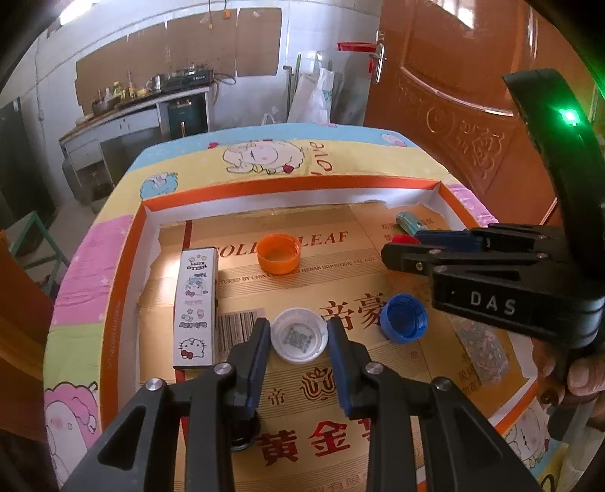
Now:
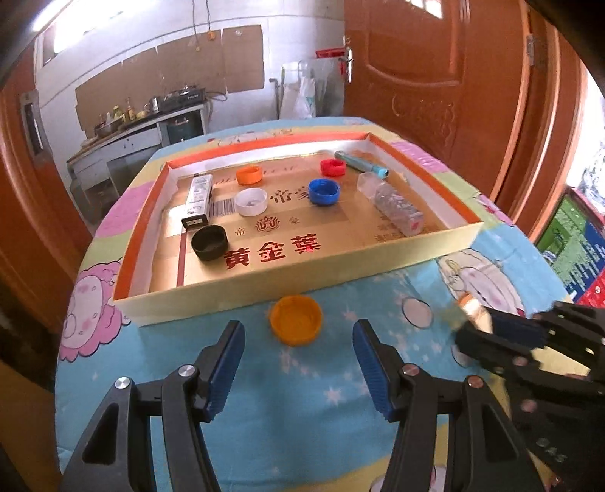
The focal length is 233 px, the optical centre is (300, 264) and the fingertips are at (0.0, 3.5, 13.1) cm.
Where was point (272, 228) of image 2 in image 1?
[329, 394]
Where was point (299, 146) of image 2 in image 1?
[346, 192]
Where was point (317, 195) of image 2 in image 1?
[395, 333]
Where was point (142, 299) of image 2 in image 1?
out of view
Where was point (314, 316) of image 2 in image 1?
out of view
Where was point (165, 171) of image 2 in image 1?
[141, 216]
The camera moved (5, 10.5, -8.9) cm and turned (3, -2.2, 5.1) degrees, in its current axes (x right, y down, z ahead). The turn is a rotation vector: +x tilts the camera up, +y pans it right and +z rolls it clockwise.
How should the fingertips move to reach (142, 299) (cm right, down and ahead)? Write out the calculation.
Same point in image 1: out of view, so can't triangulate
Depth by eye ~ 11.5 cm
Right of the camera ~ -9.5 cm
Down from the camera ~ 2.1 cm
From the fingertips = (right, down, depth) - fingertips = (-9.5, 2.1, 11.5) - (0.0, 3.5, 13.1) = (-9.5, -1.4, -1.6) cm
Would closing now pinch that exact spot? no
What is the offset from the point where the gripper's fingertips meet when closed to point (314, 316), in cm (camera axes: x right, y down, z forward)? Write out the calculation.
Same point in image 1: out of view, so can't triangulate
Depth by eye ~ 13.5 cm
Right of the camera = (x - centre x) * depth / focal length = (314 - 300) * 13.5 / 233 = 0.8 cm
Down from the camera = (y - centre y) * depth / focal length = (316 - 264) * 13.5 / 233 = 3.0 cm
From the fingertips = (right, down, depth) - fingertips = (0.8, 3.0, 13.5) - (0.0, 3.5, 13.1) = (0.8, -0.5, 0.4) cm
Would closing now pinch that exact spot? maybe
